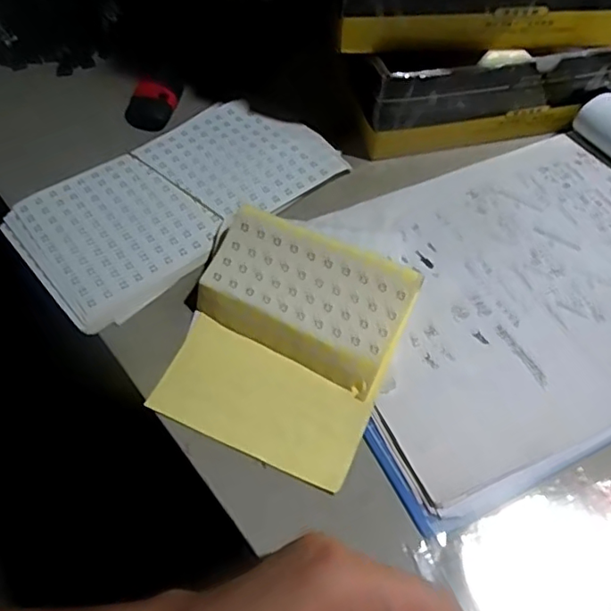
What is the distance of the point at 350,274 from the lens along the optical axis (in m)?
0.35

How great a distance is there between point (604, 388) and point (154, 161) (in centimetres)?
34.5

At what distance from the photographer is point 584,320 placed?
1.222 ft

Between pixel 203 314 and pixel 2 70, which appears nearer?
pixel 203 314

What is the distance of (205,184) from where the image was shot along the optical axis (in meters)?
0.43

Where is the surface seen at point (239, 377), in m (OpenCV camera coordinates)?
(-0.041, 0.044, 0.350)

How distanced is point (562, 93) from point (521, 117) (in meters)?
0.03

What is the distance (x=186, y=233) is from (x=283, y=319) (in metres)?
0.11

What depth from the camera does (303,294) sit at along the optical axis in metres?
0.35

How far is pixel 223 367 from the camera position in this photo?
0.35 m

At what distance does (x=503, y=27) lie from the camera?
405mm

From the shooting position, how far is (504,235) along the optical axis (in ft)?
1.35

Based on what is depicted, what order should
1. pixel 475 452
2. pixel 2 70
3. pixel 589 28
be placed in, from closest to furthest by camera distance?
pixel 475 452 < pixel 589 28 < pixel 2 70

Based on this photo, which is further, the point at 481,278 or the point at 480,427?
the point at 481,278

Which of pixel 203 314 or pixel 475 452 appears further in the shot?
pixel 203 314

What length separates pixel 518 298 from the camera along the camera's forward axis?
0.38 meters

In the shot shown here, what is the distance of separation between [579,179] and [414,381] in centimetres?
21.7

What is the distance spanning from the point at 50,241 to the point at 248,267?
14.8 centimetres

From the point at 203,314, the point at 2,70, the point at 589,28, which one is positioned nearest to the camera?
the point at 203,314

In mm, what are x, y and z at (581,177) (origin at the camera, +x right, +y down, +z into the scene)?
(204, -96, 440)

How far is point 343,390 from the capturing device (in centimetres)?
34.0

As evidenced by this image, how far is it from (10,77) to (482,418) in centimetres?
49.3

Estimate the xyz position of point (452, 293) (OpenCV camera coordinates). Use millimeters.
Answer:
(96, -8, 383)
